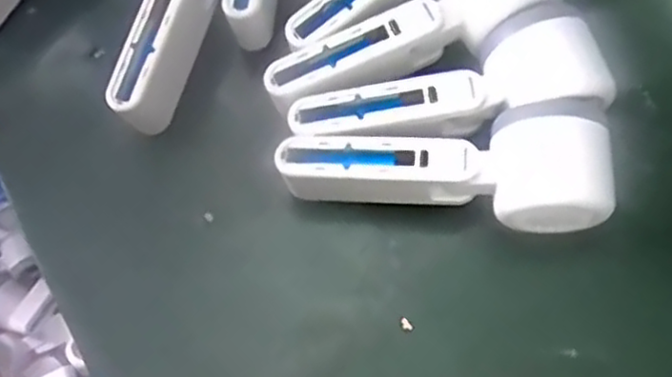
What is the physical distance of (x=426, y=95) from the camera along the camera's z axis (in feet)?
1.203

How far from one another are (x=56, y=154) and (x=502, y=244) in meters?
0.259

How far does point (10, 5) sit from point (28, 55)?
1.40 inches

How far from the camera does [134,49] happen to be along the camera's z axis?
0.392m

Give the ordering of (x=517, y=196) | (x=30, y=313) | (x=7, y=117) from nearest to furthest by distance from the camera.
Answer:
(x=517, y=196) < (x=7, y=117) < (x=30, y=313)

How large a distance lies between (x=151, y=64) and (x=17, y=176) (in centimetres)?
10.7

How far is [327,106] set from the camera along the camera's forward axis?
37.3 centimetres

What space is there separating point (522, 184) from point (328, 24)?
0.449 ft

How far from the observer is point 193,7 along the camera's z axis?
0.403 meters

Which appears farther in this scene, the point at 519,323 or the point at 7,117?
the point at 7,117

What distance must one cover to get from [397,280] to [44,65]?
9.92 inches

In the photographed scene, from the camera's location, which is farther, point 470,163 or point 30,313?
point 30,313

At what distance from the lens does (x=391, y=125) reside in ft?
1.195

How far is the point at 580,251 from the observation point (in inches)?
14.79

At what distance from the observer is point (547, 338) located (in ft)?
1.189

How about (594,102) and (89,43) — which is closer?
(594,102)

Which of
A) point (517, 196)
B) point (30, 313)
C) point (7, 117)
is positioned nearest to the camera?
point (517, 196)

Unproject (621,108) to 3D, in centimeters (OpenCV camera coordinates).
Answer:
(15.7, -4.4, 38.8)

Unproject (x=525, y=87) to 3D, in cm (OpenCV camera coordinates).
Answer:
(9.7, -5.2, 36.1)

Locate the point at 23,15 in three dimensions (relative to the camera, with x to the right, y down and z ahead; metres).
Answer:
(-0.194, -0.108, 0.443)

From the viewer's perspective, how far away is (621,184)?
0.385 metres

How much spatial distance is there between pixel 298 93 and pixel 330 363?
14.2 centimetres

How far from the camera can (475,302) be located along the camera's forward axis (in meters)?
0.371
